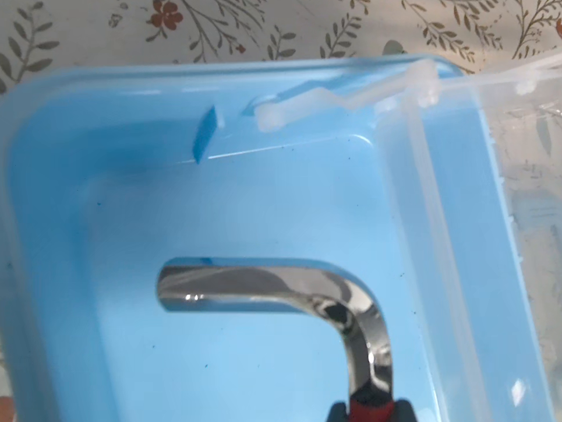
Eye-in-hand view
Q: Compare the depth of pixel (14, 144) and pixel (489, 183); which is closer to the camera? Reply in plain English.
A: Pixel (14, 144) is nearer.
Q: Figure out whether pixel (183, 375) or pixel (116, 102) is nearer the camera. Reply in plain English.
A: Pixel (116, 102) is nearer the lens.
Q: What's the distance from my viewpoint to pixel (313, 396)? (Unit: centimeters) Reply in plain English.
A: About 18.4 cm.
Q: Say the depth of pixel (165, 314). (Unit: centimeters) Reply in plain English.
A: I'd estimate 17.2 cm.
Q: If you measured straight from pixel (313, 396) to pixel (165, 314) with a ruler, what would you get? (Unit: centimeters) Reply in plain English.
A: It's about 7.4 cm.
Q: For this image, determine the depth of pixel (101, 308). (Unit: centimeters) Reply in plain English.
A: 16.7 cm from the camera.
